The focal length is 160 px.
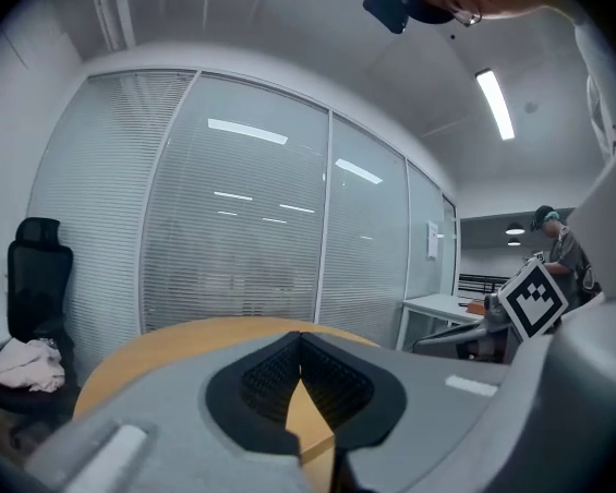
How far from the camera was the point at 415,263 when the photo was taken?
1731mm

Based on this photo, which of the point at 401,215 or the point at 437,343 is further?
the point at 401,215

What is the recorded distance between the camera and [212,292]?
0.803 metres

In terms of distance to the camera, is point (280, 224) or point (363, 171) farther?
point (363, 171)

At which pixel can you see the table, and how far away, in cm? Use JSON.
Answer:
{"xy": [201, 343], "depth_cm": 49.8}

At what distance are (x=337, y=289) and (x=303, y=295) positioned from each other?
0.278 metres

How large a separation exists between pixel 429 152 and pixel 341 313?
278.1 cm

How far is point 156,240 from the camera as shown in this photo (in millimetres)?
675

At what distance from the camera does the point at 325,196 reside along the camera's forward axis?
3.825 feet

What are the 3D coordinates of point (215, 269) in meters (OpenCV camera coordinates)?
(-0.508, 0.127, 0.820)

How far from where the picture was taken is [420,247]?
1.789 m

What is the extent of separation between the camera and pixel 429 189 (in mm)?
2004

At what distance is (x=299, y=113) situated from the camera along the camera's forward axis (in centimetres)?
110.1

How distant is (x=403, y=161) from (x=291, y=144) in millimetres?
1455

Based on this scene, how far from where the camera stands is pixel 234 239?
877 mm

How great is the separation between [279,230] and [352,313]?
879 millimetres

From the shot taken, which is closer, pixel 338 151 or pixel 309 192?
pixel 309 192

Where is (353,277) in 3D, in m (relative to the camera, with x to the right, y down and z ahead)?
(0.363, 0.244, 1.266)
